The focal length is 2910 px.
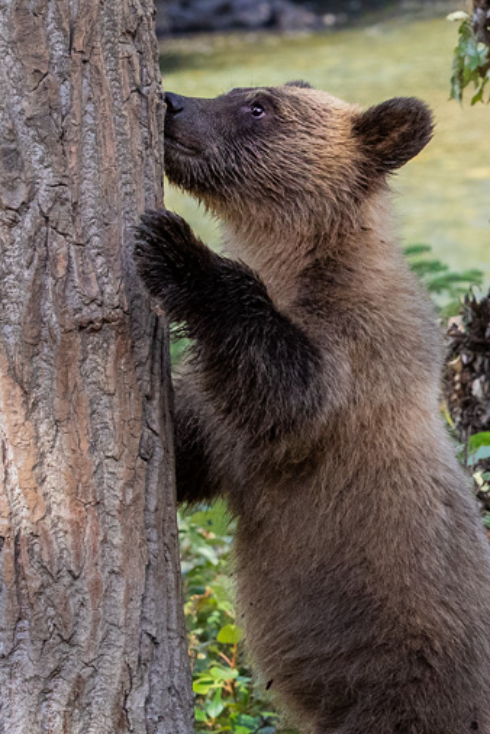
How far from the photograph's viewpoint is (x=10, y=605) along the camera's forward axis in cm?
618

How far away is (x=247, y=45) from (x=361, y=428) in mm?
58217

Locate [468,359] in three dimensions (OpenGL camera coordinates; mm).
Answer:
(898, 32, -11677)

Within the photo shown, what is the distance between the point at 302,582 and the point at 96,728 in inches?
54.7

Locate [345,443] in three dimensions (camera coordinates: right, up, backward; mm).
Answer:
(263, -198, -7581)

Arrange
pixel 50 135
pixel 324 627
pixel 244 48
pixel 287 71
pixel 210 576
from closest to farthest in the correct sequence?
pixel 50 135, pixel 324 627, pixel 210 576, pixel 287 71, pixel 244 48

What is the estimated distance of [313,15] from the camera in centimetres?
7236

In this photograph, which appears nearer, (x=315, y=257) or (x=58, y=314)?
(x=58, y=314)

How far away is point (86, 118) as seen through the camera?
6155mm

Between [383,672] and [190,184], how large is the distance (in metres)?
1.87

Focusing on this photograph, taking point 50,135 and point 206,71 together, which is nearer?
point 50,135

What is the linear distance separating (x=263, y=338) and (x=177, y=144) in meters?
1.41

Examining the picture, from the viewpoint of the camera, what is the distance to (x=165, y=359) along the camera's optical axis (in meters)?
6.70

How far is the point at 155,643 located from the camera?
650cm

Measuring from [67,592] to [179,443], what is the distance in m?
1.78

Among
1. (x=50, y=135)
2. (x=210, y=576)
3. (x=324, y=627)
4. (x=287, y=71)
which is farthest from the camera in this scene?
(x=287, y=71)

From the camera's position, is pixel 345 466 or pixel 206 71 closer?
pixel 345 466

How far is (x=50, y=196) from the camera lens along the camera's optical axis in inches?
241

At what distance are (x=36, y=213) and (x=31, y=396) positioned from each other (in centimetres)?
39

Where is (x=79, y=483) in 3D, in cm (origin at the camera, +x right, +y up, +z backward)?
(-36, -25, -623)

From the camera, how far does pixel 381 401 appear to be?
7.68m

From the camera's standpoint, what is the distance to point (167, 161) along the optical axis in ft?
28.0

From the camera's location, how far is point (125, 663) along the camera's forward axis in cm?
638
